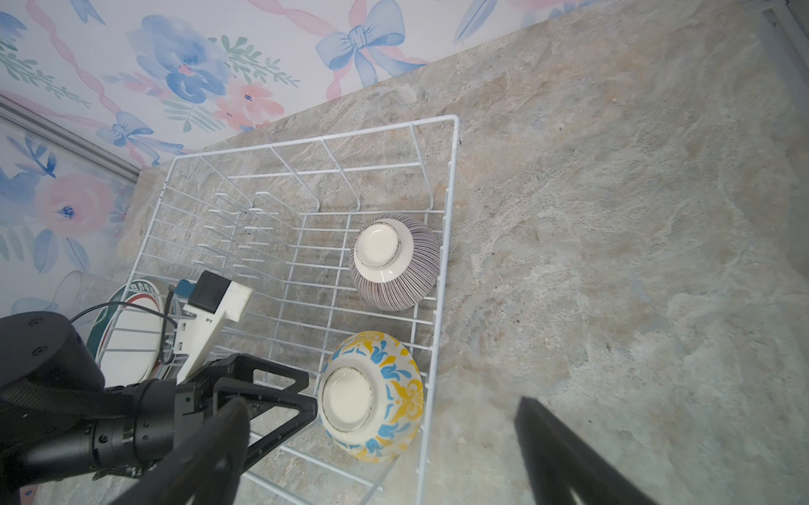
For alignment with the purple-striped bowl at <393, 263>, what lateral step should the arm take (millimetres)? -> right: 14mm
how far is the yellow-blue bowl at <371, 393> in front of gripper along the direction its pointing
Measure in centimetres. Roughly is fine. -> about 11cm
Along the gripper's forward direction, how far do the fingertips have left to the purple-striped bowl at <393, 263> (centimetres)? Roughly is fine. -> about 19cm
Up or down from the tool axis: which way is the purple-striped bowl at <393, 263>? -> down
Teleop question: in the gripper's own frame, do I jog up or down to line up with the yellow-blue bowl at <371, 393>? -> down
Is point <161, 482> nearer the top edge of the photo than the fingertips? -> no
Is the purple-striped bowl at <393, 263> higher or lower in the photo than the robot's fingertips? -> higher
